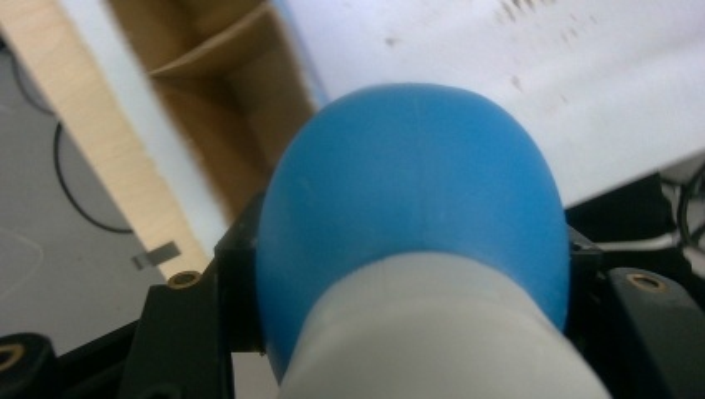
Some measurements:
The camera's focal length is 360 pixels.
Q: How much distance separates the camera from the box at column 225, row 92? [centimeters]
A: 36.8 cm
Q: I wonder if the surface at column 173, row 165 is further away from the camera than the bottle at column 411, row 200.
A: Yes
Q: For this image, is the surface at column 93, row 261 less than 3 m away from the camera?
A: Yes
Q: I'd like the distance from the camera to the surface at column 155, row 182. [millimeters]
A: 443 mm
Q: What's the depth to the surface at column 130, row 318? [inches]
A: 49.1 in
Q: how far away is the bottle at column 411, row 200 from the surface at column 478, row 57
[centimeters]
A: 37.8 cm
